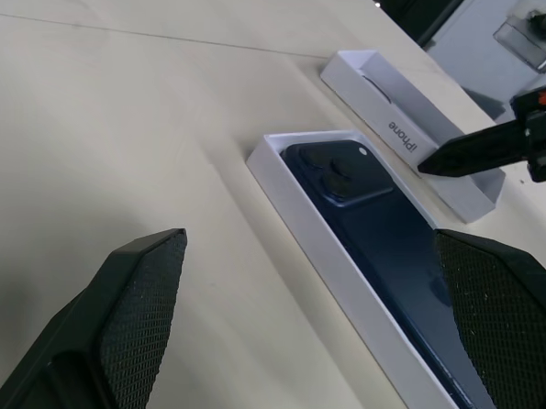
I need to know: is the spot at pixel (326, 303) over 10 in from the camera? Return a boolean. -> false
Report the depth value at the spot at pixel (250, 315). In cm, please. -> It's roughly 14.6 cm from the lens.
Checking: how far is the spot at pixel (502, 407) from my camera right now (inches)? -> Maybe 2.7 in.
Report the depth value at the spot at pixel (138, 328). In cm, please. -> Maybe 6.8 cm.
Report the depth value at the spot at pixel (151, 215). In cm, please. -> It's 14.9 cm away.
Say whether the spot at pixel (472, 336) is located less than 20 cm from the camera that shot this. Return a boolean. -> true
